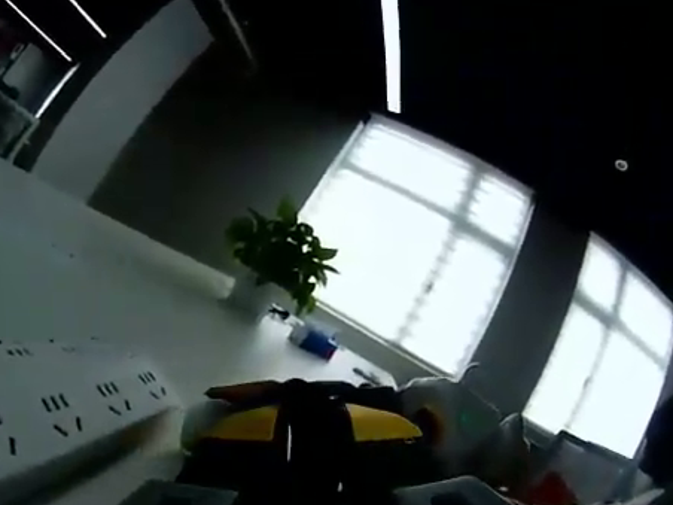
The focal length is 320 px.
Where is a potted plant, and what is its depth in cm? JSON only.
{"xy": [280, 251], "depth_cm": 93.0}
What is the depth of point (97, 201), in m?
2.640
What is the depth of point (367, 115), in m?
2.568
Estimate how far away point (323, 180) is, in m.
2.552
